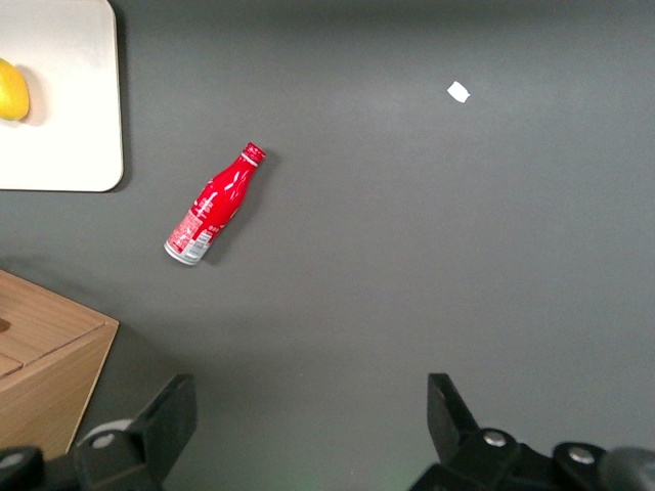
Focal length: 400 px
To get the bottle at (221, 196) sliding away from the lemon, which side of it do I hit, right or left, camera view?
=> Left.
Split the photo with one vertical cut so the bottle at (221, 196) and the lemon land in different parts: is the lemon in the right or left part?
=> Left.
